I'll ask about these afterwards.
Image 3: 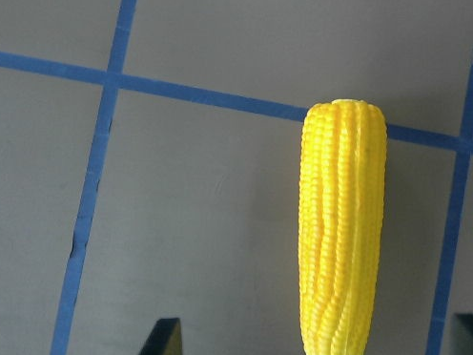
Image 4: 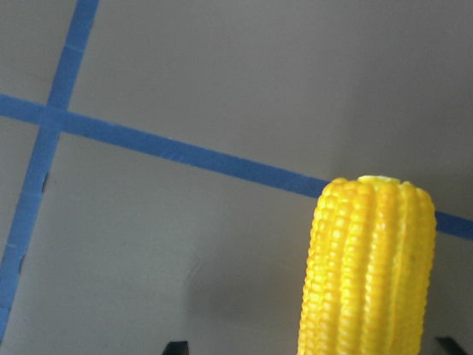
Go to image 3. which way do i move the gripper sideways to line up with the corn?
Right.
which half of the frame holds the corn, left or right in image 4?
Right.
